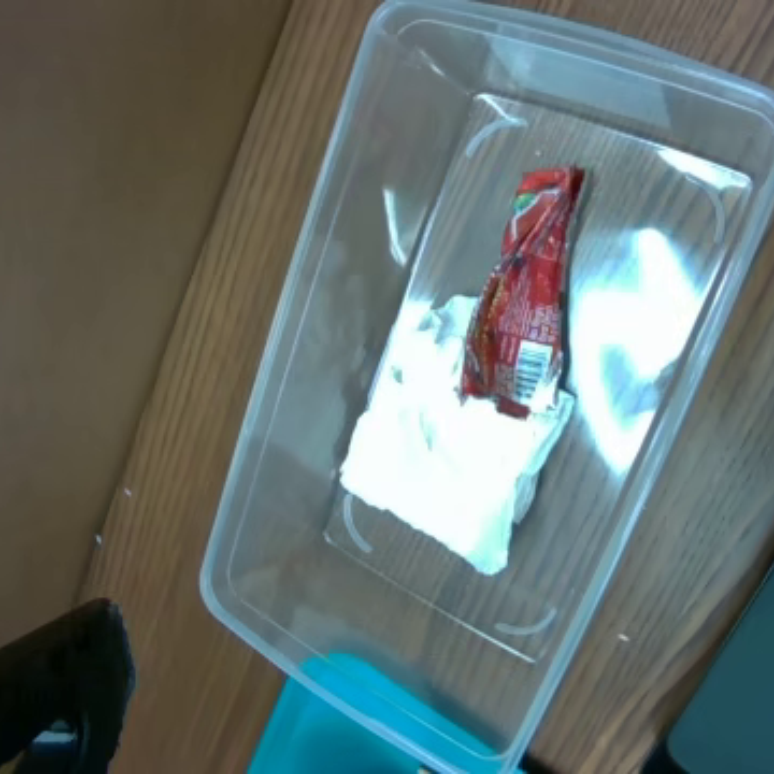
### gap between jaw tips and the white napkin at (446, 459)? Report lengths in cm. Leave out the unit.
31

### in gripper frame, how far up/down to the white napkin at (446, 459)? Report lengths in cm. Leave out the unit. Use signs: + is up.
-14

